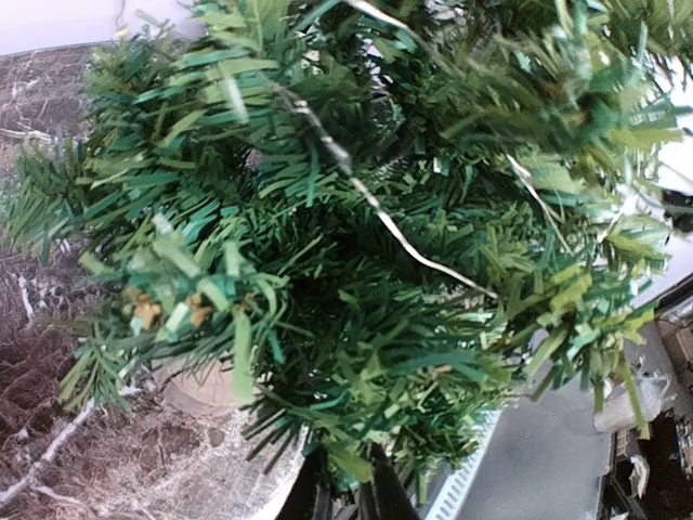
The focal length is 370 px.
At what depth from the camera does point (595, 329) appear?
0.056 m

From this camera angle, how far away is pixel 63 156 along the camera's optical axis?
4.22 inches

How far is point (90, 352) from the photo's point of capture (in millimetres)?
89

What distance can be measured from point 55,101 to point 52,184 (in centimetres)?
38.9

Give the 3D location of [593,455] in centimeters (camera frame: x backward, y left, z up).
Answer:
(-57.7, -53.9, -40.7)

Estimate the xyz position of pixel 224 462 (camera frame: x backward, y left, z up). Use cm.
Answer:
(-26.5, 9.2, -16.4)

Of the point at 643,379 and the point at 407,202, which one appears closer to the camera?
the point at 407,202

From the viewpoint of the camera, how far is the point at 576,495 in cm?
48.0

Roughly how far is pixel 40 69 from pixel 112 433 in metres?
0.474

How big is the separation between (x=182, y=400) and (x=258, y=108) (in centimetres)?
24.3

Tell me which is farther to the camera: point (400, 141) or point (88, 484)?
point (88, 484)

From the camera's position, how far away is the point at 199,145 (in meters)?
0.089

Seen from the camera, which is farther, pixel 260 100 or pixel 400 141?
pixel 400 141

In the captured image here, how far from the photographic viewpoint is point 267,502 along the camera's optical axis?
263mm

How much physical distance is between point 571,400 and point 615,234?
739mm

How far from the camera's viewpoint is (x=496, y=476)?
1.346 feet

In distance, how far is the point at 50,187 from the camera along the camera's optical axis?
10.3cm
